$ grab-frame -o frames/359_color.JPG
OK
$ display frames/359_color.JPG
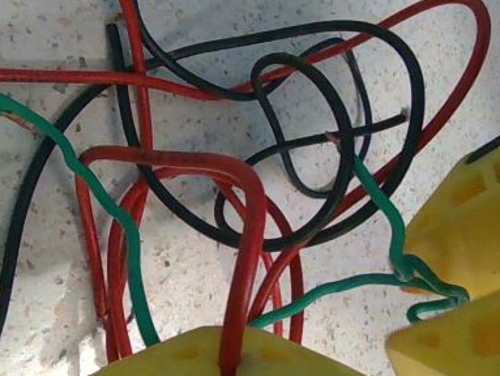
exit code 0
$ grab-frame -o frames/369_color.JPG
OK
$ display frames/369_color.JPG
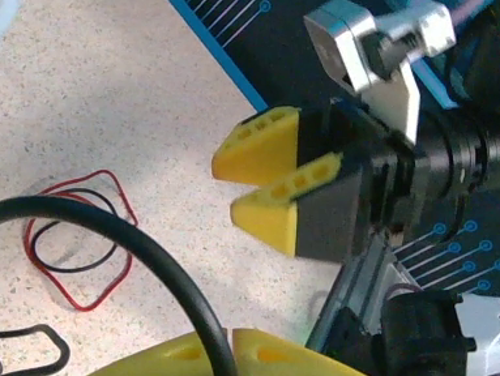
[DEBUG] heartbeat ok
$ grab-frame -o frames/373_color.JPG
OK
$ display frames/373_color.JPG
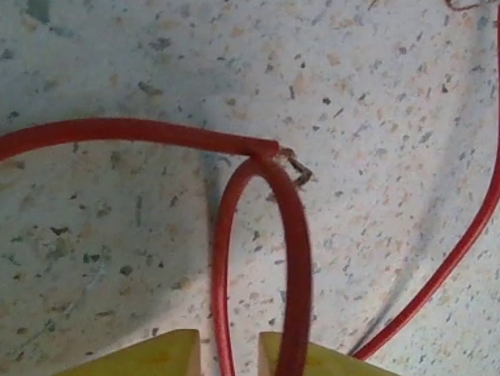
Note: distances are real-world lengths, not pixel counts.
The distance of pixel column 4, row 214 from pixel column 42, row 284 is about 0.6 inches.
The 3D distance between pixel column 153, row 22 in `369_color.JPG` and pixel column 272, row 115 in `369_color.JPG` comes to 16.7 inches.
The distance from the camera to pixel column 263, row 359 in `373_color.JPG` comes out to 3.4 inches.
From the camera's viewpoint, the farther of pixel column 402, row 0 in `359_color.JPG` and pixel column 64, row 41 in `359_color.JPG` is pixel column 402, row 0 in `359_color.JPG`.
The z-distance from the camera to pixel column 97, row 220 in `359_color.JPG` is 5.5 inches.
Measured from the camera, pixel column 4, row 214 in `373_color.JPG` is 2.9 inches away.
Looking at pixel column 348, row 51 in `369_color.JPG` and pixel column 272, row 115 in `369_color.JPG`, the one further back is pixel column 272, row 115 in `369_color.JPG`.
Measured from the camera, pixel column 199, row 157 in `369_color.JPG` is 23.3 inches away.
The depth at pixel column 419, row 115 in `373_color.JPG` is 5.0 inches.
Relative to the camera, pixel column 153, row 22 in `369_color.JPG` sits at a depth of 26.7 inches.
